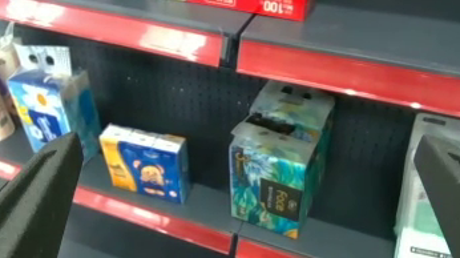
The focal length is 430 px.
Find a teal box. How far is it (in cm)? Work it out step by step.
Location: (52, 97)
Opposite edges: (22, 124), (94, 105)
Size in pixels = √((94 − 22)² + (124 − 105)²) = 74 px
Real size ≈ 15.0 cm
Distance from the camera = focal length × real size / size in pixels = 430 × 15.0 / 74 = 87.2 cm
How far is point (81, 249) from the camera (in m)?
1.18
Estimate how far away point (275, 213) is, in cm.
76.8
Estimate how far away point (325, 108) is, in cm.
76.7
